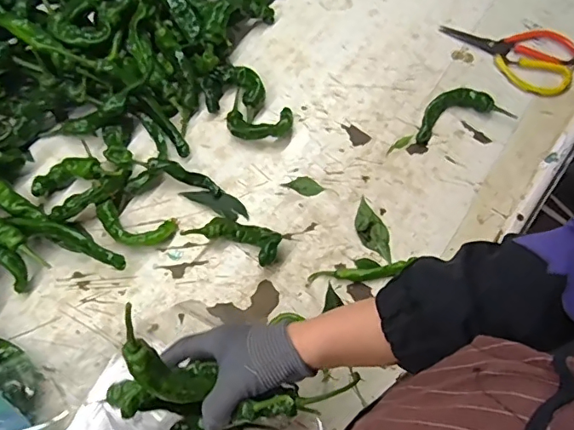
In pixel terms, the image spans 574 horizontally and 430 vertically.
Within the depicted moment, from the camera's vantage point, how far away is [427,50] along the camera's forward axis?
67.3 centimetres

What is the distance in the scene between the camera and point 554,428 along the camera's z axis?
188 mm

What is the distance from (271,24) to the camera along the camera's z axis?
68.0cm

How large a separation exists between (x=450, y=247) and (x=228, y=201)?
0.855 feet

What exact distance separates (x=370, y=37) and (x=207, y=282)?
382 mm

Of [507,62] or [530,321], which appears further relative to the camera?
[507,62]

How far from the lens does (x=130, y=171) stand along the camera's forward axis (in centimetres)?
58.5

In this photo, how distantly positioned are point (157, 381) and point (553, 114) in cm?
56.1

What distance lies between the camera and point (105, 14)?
24.03 inches

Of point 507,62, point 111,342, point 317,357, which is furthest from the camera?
point 507,62

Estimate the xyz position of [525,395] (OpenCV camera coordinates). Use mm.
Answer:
(104, 79, 213)

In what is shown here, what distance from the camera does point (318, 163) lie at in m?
0.61

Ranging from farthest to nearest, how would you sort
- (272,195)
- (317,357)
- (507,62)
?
(507,62) > (272,195) > (317,357)

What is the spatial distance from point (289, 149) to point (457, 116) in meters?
0.22

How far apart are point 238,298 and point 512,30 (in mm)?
512

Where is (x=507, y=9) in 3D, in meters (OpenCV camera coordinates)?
(0.301, -0.278, 0.699)

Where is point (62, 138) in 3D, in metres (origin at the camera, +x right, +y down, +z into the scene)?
(-0.267, -0.090, 0.619)

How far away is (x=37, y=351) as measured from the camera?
53.3cm

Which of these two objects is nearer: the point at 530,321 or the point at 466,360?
the point at 466,360

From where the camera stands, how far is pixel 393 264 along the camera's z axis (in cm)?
55.6

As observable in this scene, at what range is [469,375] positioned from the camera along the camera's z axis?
0.841 ft

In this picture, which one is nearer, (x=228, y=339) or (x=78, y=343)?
(x=228, y=339)

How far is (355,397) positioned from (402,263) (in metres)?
0.15
